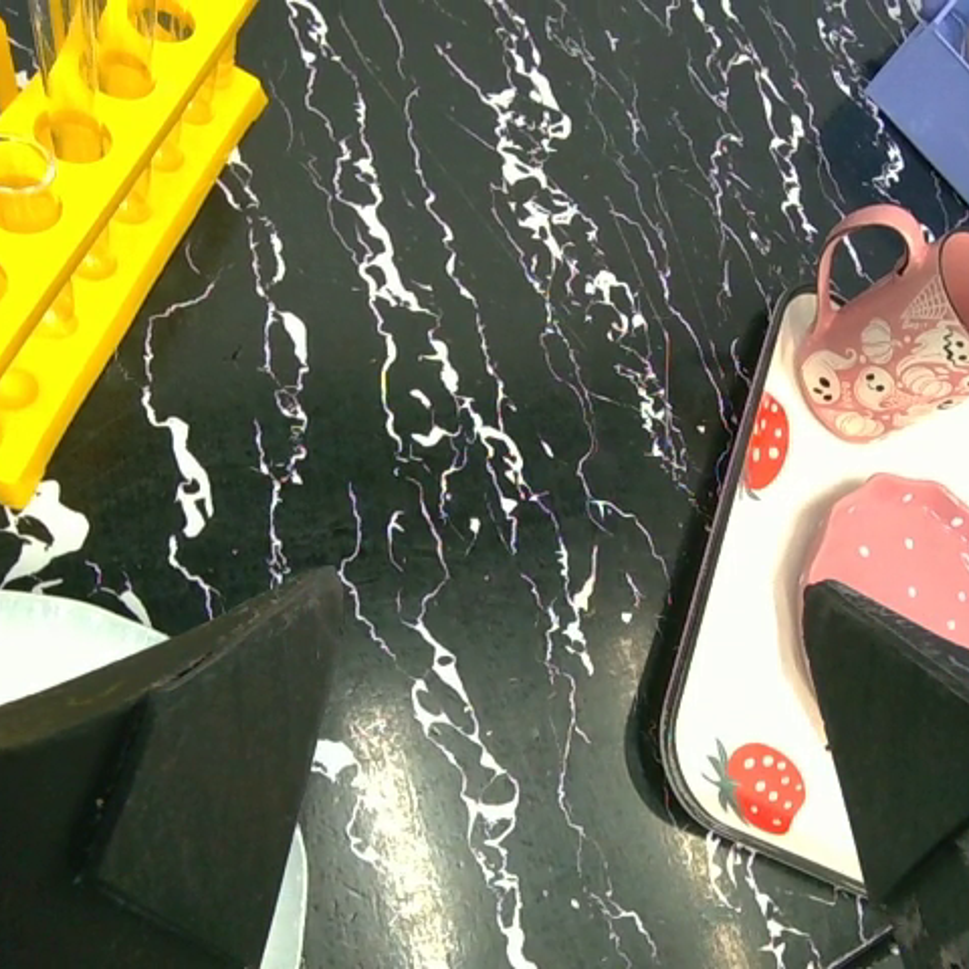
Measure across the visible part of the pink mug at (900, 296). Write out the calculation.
Real span ≈ 12.2 cm
Opposite edges: (864, 208), (948, 409)
Span in the image = √((948 - 864)² + (409 - 208)²) = 218 px
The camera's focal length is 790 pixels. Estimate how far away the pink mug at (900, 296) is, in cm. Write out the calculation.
Distance from the camera = focal length · real span / span in the image = 790 · 12.2 / 218 = 44.2 cm
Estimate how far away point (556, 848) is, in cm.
34.9
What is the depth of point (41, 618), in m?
0.255
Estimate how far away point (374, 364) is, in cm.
38.1
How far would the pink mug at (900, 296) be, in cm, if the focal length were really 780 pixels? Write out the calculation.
Distance from the camera = focal length · real span / span in the image = 780 · 12.2 / 218 = 43.7 cm
